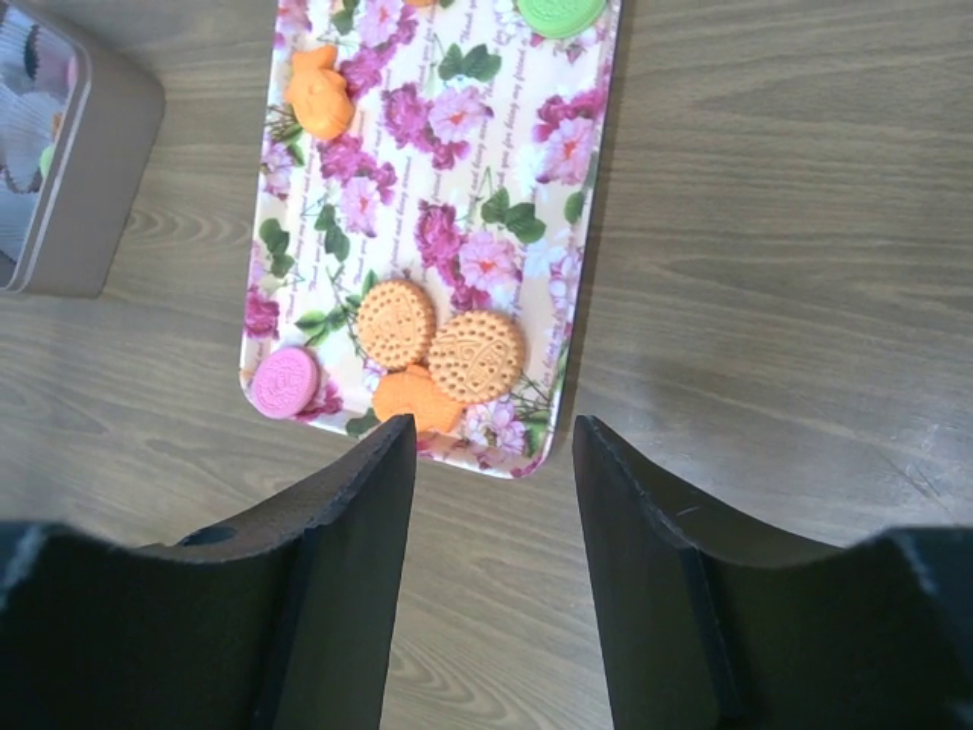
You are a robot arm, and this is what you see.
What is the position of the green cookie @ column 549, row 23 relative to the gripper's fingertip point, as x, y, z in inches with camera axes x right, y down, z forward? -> (1.1, -7.2, 5.2)
